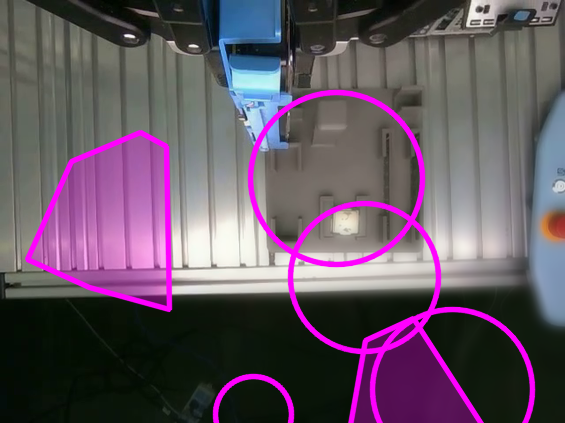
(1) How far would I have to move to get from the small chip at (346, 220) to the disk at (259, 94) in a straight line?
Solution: Close to 34 cm.
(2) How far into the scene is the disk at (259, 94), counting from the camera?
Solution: 13 cm or so.
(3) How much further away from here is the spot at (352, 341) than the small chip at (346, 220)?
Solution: 85 cm more distance.
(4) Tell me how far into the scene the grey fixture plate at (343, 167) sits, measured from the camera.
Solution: Roughly 46 cm.
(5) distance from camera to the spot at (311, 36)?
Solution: It's roughly 10 cm from the lens.
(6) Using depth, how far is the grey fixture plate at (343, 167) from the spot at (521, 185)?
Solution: About 24 cm.
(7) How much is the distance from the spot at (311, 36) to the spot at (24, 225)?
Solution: Around 54 cm.
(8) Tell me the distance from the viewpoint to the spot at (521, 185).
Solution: 46 cm.
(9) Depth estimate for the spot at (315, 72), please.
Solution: 47 cm from the camera.
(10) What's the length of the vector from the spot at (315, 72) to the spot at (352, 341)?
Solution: Somewhere around 109 cm.
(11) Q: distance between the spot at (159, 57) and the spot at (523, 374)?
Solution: Estimated: 158 cm.
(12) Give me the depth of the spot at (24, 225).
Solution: 49 cm, roughly.
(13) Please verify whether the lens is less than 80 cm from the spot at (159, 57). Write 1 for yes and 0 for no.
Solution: 1
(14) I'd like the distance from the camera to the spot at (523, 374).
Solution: Depth: 129 cm.
